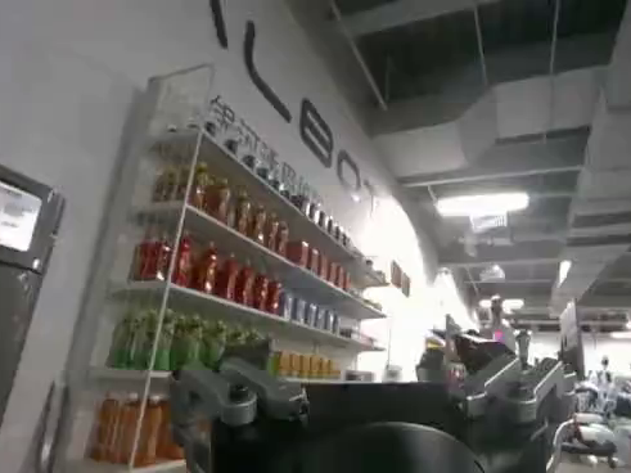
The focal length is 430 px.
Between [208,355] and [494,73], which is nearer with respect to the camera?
[208,355]

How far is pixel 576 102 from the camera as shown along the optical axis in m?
4.51

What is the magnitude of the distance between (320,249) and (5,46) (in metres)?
2.15

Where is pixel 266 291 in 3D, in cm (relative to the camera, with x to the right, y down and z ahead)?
(-27.3, 31.0, 244.0)

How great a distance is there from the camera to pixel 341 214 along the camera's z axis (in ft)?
13.72

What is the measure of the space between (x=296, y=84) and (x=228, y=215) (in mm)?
1791

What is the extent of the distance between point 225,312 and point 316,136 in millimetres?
2118

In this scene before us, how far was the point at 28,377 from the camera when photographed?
60.03 inches

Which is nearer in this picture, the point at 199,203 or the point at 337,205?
the point at 199,203

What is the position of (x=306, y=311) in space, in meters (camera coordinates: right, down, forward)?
(-0.062, 0.555, 3.148)

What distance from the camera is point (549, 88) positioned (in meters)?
4.37

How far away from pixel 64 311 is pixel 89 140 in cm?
68.1

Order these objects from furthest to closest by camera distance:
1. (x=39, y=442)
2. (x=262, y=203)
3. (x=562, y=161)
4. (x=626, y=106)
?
(x=562, y=161), (x=626, y=106), (x=262, y=203), (x=39, y=442)

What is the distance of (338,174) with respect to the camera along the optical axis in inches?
164.41

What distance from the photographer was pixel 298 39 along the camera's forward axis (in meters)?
3.54

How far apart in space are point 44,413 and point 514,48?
493.3 cm

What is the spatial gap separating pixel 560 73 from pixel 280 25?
2903 millimetres

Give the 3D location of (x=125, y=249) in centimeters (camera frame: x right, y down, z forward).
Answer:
(-78.8, 5.7, 182.3)

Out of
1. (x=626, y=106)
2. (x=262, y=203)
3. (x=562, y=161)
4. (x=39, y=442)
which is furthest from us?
(x=562, y=161)

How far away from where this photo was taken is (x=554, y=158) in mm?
5295

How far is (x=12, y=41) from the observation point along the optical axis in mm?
1549

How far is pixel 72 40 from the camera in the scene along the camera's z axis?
1743mm

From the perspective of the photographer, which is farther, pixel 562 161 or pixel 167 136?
pixel 562 161
